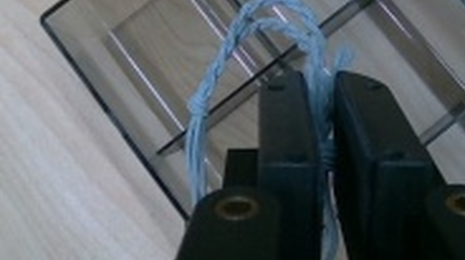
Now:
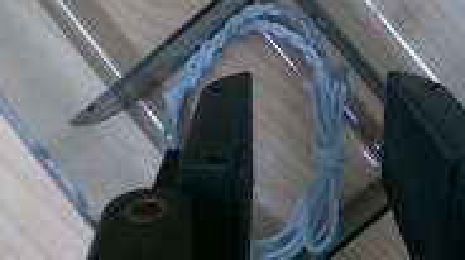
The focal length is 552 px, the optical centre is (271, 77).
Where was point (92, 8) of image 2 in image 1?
[163, 84]
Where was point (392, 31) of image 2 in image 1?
hidden
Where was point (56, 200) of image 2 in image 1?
[133, 209]
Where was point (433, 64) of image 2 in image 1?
hidden
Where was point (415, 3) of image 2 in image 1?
hidden
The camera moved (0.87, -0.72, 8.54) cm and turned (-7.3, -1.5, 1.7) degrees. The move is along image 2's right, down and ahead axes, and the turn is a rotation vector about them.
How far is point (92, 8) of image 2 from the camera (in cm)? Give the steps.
In image 1: (163, 84)
Lens distortion: small
Corrected for the turn = (163, 84) rotated by (7.3, 1.5, -1.7) degrees = (177, 17)
Parallax in x = 177 - 92 = 85 px
Pixels from centre = 177 - 271 = -94 px
Depth = (focal length * move right - pixels from centre * move ahead) / parallax = (552 * 0.87 - (-94) * 8.54) / 85 = (480.24 - (-802.76)) / 85 = 1283 / 85 = 15.1 cm
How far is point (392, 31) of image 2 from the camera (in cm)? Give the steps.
In image 1: hidden, so can't triangulate
Estimated depth: about 14.4 cm
